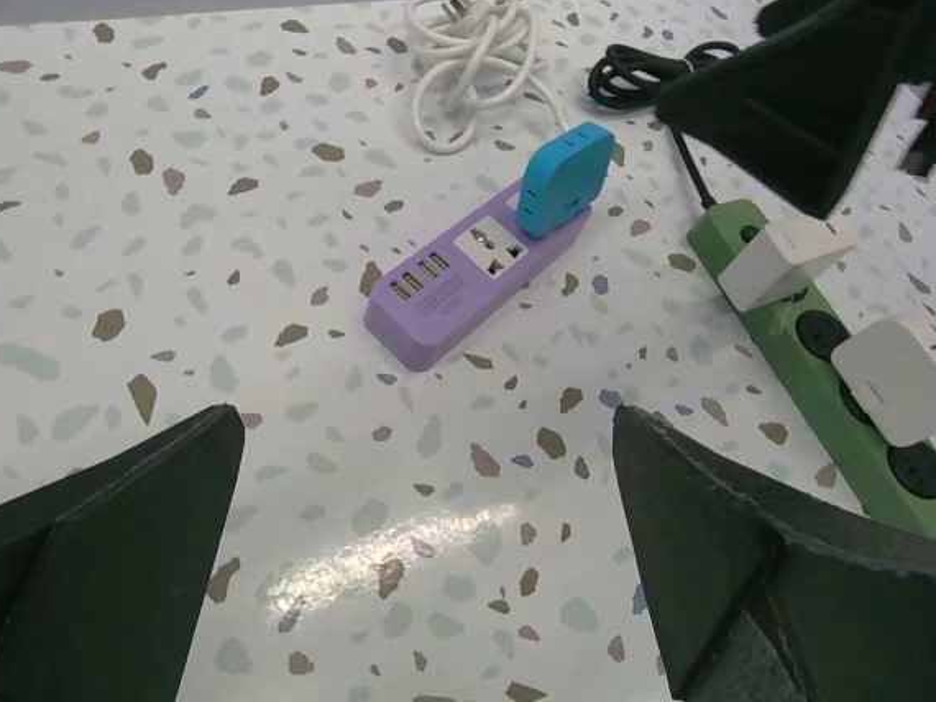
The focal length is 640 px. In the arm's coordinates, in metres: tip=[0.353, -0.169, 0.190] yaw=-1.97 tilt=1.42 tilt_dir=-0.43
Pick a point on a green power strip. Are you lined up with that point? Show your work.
Green power strip: at (816, 364)
Where the gripper would land if it went straight down: (357, 572)
Offset right in the picture ≈ 0.266 m
Offset up in the picture ≈ 0.122 m
Picture right, in the arm's axes = (cos(yaw), sin(yaw)) = (cos(-1.97), sin(-1.97)) = (-0.389, -0.921)
Picture up, in the arm's axes = (-sin(yaw), cos(yaw)) = (0.921, -0.389)
Move = offset right × picture right + offset up × picture up = 0.266 × (-0.389, -0.921) + 0.122 × (0.921, -0.389) = (0.009, -0.292) m
Goal = tip + move = (0.353, -0.169) + (0.009, -0.292) = (0.362, -0.461) m
Distance to move = √(0.009² + (-0.292)²) = 0.292 m
Lined up (within 0.02 m)? 0.292 ≥ 0.02, so no
